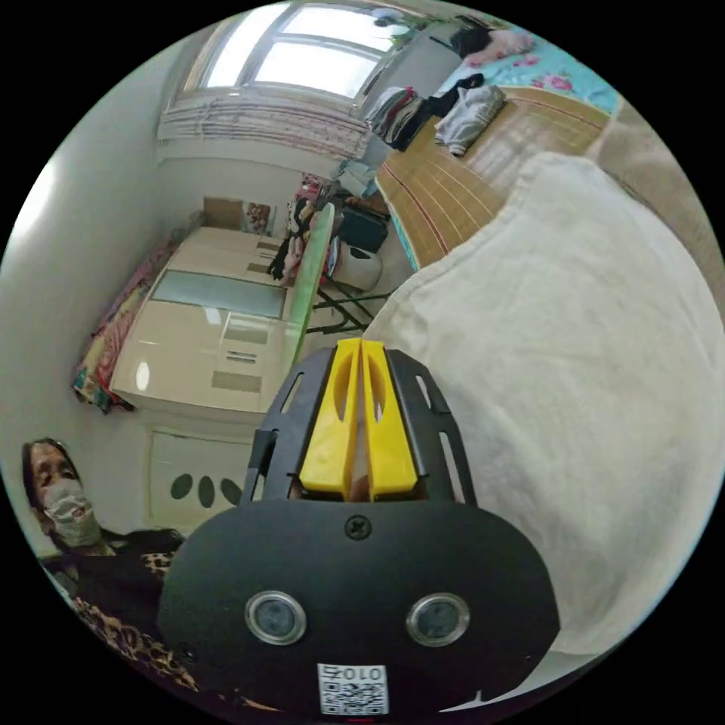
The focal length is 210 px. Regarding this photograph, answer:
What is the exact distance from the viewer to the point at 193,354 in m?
1.598

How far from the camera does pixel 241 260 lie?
220.5cm

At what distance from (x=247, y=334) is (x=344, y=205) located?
182.6 cm

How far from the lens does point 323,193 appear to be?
6.741 ft

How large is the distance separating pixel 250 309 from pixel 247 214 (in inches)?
65.73

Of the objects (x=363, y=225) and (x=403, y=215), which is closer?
(x=403, y=215)

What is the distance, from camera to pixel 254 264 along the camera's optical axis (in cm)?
227.2

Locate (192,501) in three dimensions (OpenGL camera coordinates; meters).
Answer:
(-1.824, -1.381, -1.555)

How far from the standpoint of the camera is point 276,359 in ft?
6.566

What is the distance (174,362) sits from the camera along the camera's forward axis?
1.474 meters

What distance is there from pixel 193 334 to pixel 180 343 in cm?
15.4

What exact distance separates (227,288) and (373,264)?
5.632 ft

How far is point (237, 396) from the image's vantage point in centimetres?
169.0

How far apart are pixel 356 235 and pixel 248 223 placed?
172.3 centimetres

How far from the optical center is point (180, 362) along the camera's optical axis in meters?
1.500

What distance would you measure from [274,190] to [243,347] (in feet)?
7.109

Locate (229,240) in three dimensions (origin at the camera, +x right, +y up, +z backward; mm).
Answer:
(-1852, 1790, -2237)

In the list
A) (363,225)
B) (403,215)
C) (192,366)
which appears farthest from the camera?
(363,225)

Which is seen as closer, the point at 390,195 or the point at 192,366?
the point at 390,195

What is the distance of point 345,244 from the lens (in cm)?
227.1

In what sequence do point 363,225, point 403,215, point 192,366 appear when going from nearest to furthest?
point 403,215
point 192,366
point 363,225

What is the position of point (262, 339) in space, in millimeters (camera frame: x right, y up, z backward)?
(-1035, 323, -2004)

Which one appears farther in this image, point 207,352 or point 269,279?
point 269,279
